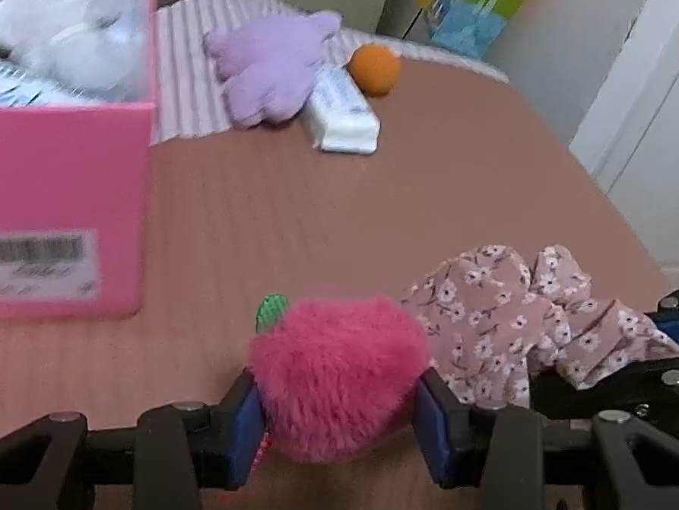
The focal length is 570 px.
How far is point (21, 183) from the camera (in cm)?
16.5
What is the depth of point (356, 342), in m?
0.137
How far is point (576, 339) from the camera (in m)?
0.165
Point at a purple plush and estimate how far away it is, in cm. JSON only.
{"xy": [266, 61], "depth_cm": 36.1}
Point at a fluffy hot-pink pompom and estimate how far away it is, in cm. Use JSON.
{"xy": [337, 367], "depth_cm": 13.3}
